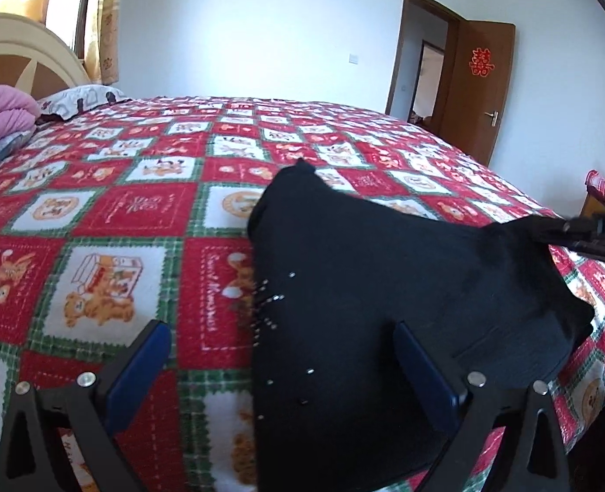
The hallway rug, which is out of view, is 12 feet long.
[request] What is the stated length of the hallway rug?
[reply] The hallway rug is stated to be 12 feet long.
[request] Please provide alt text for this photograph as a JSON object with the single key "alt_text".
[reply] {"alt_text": "A black piece of fabric with small shiny embellishments held by grippers above a bed with a red and white patterned cover."}
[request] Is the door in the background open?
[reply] Yes, the door in the background is open.
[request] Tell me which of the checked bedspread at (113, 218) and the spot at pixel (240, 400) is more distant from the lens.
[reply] The checked bedspread at (113, 218) lies farther out.
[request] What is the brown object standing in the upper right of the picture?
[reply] A wooden door
